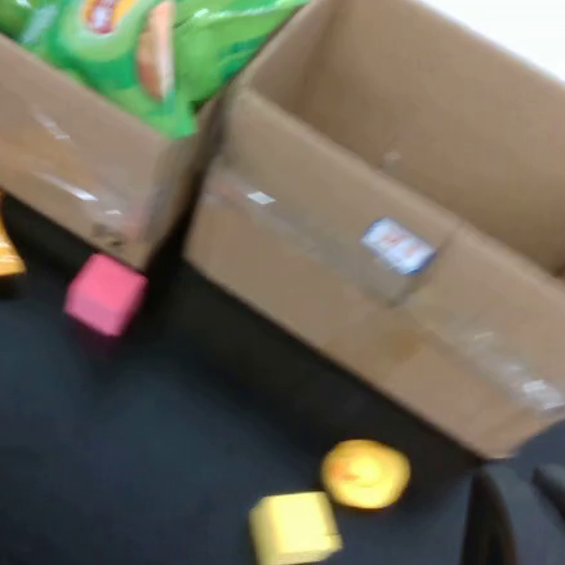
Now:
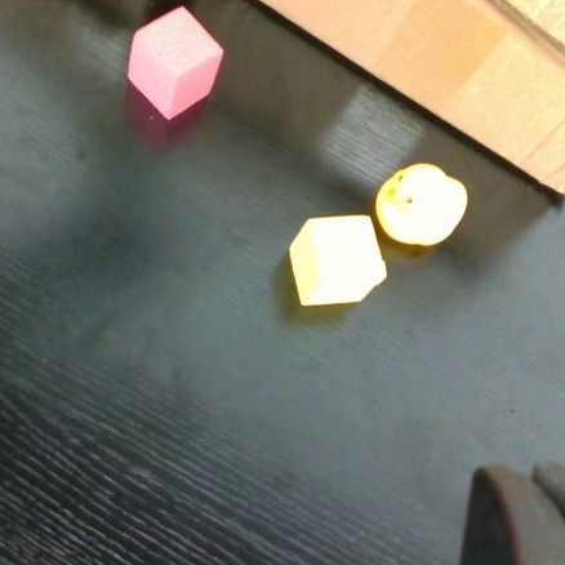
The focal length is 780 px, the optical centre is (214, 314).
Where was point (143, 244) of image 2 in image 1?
[131, 515]
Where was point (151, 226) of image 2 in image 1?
[138, 498]
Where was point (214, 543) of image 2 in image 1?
out of view
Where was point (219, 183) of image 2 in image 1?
[196, 456]
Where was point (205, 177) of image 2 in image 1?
[184, 451]
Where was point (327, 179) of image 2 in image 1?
[286, 449]
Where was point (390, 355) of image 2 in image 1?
out of view
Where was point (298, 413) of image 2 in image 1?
out of view
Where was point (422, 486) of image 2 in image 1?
out of view
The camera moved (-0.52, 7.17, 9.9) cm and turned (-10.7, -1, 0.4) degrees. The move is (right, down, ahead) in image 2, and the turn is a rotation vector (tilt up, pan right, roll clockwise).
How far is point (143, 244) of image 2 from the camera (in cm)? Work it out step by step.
Same point in image 1: (131, 515)
Lens distortion: small
Without the rotation = (131, 515) rotated by (10.7, 1, -0.4) degrees = (148, 365)
Disparity in y = 365 - 244 = 121 px
Pixels from centre = 365 - 314 = 51 px
Depth = (focal length · move down - pixels from centre · move ahead) / disparity = (780 · 7.17 - 51 · 9.9) / 121 = (5592.6 - 504.9) / 121 = 5087.7 / 121 = 42.0 cm
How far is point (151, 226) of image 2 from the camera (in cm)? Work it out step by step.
Same point in image 1: (138, 498)
Lens distortion: small
Without the rotation = (138, 498) rotated by (10.7, 1, -0.4) degrees = (154, 349)
Disparity in y = 349 - 226 = 123 px
Pixels from centre = 349 - 314 = 35 px
Depth = (focal length · move down - pixels from centre · move ahead) / disparity = (780 · 7.17 - 35 · 9.9) / 123 = (5592.6 - 346.5) / 123 = 5246.1 / 123 = 42.7 cm
